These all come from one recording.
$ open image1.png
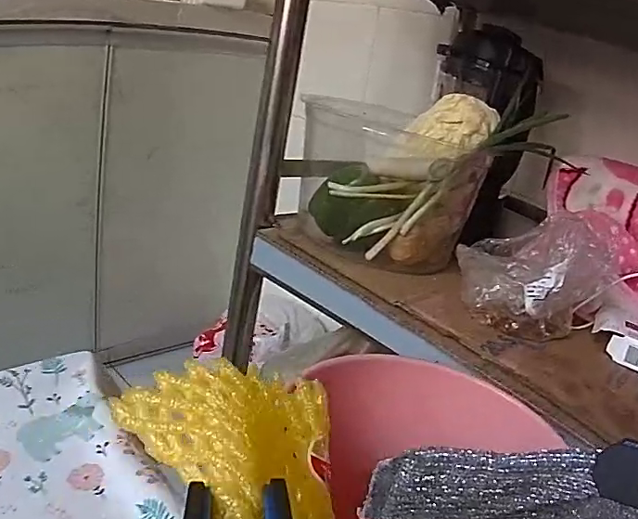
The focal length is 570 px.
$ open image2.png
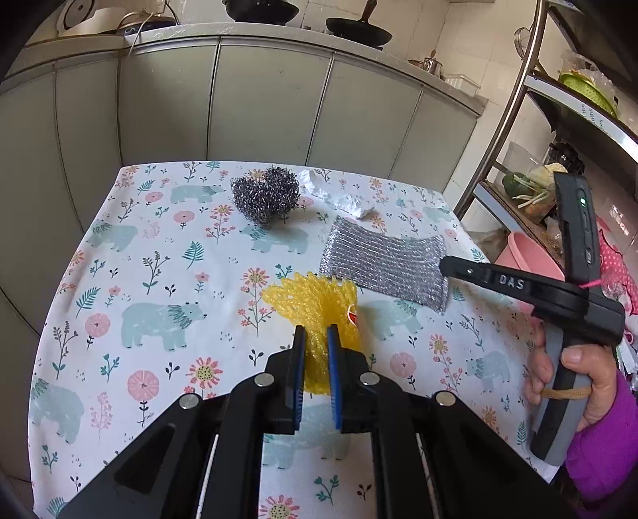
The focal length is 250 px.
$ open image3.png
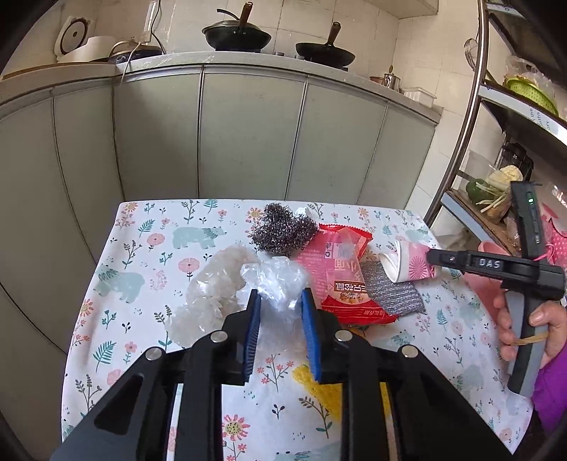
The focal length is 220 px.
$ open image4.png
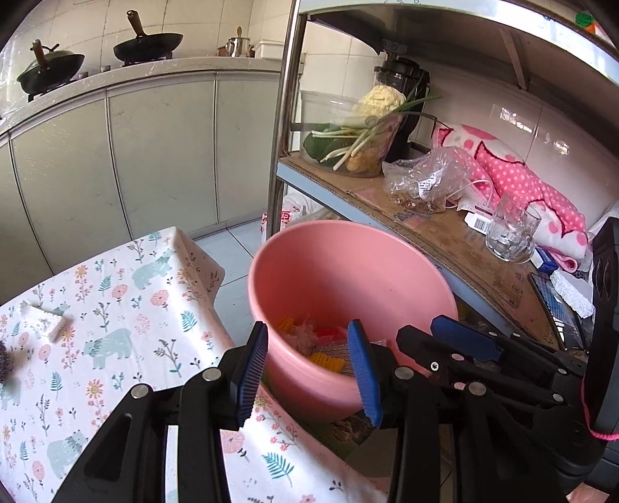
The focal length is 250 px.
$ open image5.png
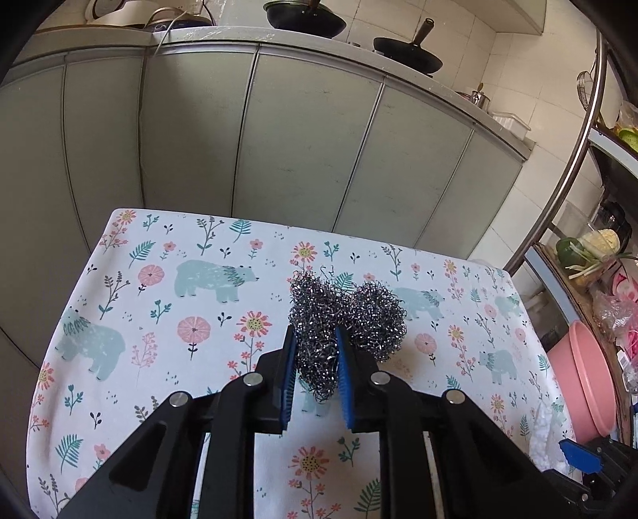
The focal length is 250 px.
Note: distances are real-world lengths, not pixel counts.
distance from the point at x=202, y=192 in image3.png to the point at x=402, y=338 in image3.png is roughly 93.0 cm
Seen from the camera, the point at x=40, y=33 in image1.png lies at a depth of 81.7 cm.
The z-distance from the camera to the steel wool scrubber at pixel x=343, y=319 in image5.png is 12.2 cm.
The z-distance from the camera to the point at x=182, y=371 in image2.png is 12.6 cm.
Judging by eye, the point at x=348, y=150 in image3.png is 91.0 cm from the camera.
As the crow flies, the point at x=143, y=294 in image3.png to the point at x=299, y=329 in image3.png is 15.0 cm.
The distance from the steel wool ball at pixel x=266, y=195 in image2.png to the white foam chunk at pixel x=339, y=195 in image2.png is 10.5 cm.
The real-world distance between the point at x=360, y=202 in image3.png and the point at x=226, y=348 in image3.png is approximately 116.8 cm.
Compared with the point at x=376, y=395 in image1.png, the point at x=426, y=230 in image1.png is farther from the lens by 16.9 cm.
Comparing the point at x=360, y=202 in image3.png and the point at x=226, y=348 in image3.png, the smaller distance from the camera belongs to the point at x=226, y=348 in image3.png.
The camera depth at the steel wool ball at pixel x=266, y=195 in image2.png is 21.4 cm.
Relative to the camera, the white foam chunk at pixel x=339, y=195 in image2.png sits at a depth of 28.5 cm.
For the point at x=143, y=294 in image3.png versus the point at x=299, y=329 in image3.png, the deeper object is the point at x=143, y=294 in image3.png.
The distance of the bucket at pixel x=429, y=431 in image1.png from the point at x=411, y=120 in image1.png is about 40.6 cm.
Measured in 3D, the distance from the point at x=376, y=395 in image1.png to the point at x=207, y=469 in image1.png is 32.9 cm.
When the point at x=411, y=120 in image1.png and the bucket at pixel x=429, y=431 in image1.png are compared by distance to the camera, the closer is the bucket at pixel x=429, y=431 in image1.png.
